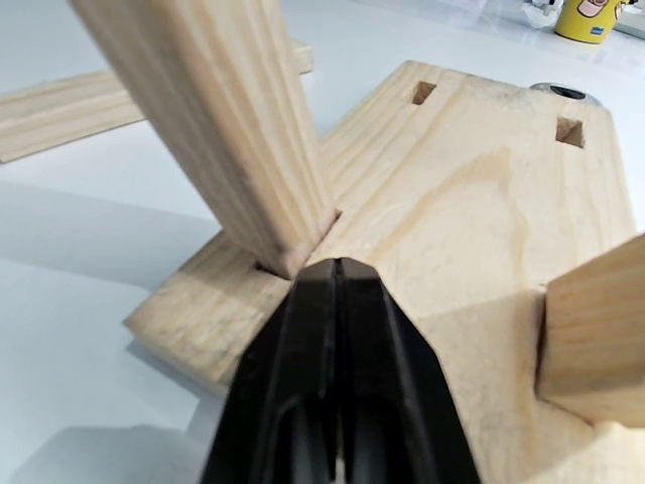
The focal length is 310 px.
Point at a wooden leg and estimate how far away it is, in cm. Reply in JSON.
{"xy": [595, 352], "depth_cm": 7.4}
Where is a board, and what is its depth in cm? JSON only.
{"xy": [478, 187], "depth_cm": 13.2}
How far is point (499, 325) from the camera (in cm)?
9.4
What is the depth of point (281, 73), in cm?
7.0
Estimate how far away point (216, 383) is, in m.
0.079
